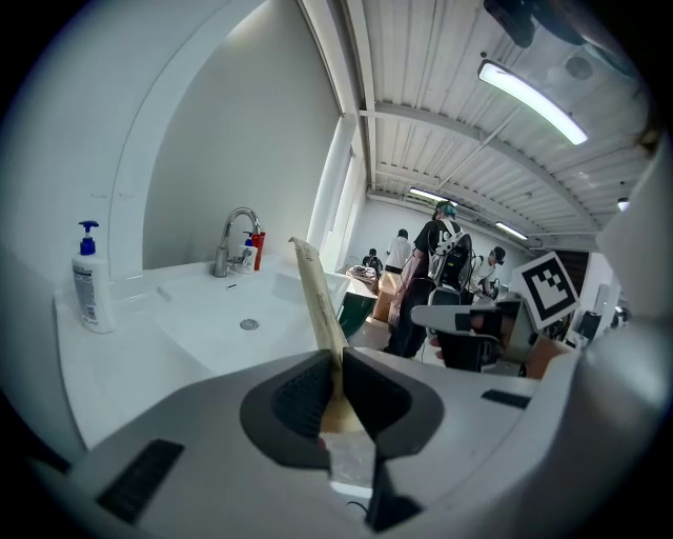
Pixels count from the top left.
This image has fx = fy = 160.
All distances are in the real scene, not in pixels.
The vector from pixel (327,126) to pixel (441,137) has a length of 1.69m.
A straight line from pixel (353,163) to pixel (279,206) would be 2.08m long.
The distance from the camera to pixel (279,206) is 1.05m.
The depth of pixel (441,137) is 1.61m.
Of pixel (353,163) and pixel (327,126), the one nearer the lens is pixel (327,126).
